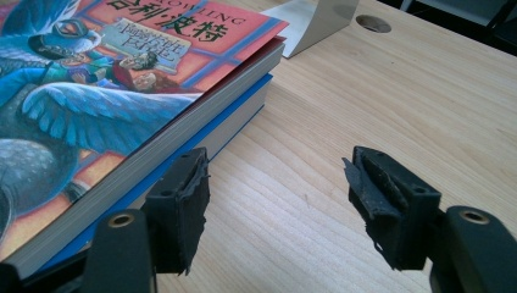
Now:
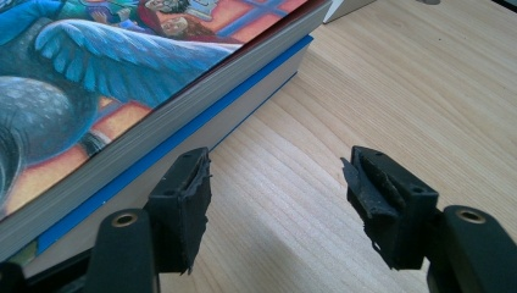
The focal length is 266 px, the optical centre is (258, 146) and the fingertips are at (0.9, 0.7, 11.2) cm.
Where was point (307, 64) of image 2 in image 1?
[273, 96]
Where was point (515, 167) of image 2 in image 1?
[466, 172]
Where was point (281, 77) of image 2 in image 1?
[247, 112]
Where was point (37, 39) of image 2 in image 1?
[24, 103]
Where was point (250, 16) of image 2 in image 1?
[210, 67]
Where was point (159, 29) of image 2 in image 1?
[131, 85]
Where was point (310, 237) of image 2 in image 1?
[282, 256]
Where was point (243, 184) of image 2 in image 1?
[218, 213]
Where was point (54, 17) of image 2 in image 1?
[39, 82]
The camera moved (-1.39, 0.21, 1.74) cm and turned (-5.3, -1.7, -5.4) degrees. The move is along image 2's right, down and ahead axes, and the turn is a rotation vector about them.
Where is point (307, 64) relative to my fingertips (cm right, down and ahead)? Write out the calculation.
In image 1: (273, 96)
Lens distortion: small
With the camera's turn undone = (273, 96) rotated by (5.3, 1.7, 5.4) degrees = (287, 72)
Shift in x = 287 - 307 = -20 px
Pixels from centre = 287 - 258 = 29 px
Depth = (focal length * move right - pixels from centre * move ahead) / shift = (266 * (-1.39) - 29 * 1.74) / (-20) = (-369.74 - 50.46) / (-20) = -420.2 / (-20) = 21.0 cm
Right of the camera = (x - centre x) * depth / focal length = (307 - 258) * 21.0 / 266 = 3.9 cm
Down from the camera = (y - centre y) * depth / focal length = (64 - 146) * 21.0 / 266 = -6.5 cm
From the fingertips = (right, down, depth) - fingertips = (3.9, -6.5, 21.0) - (0.9, 0.7, 11.2) = (3.0, -7.2, 9.8) cm
Between the fingers? no
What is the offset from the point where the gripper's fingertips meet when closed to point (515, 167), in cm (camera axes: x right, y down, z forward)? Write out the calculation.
In image 1: (466, 172)
Lens distortion: small
With the camera's turn undone = (466, 172) rotated by (5.3, 1.7, 5.4) degrees = (475, 168)
Shift in x = 475 - 515 = -40 px
Pixels from centre = 475 - 258 = 217 px
Depth = (focal length * move right - pixels from centre * move ahead) / shift = (266 * (-1.39) - 217 * 1.74) / (-40) = (-369.74 - 377.58) / (-40) = -747.32 / (-40) = 18.7 cm
Right of the camera = (x - centre x) * depth / focal length = (515 - 258) * 18.7 / 266 = 18.1 cm
Down from the camera = (y - centre y) * depth / focal length = (167 - 146) * 18.7 / 266 = 1.5 cm
From the fingertips = (right, down, depth) - fingertips = (18.1, 1.5, 18.7) - (0.9, 0.7, 11.2) = (17.2, 0.8, 7.5) cm
Between the fingers? no
